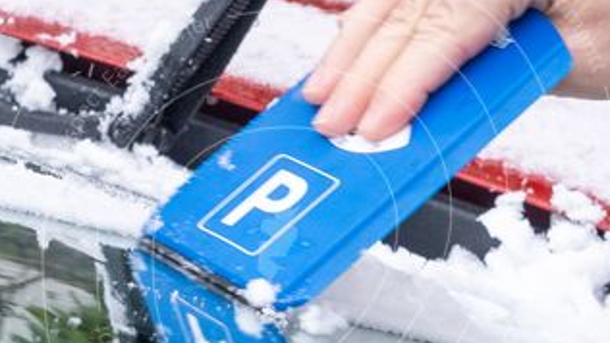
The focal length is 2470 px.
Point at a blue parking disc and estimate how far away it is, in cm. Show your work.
Position in the image: (344, 182)
Opposite edges: (186, 259), (568, 54)
Apparent size = √((568 - 186)² + (259 - 54)²) = 434 px
True size ≈ 14.2 cm
Depth = focal length · true size / apparent size = 2470 · 14.2 / 434 = 80.8 cm
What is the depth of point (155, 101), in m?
0.88
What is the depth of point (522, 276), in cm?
81.8
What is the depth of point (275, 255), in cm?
78.5
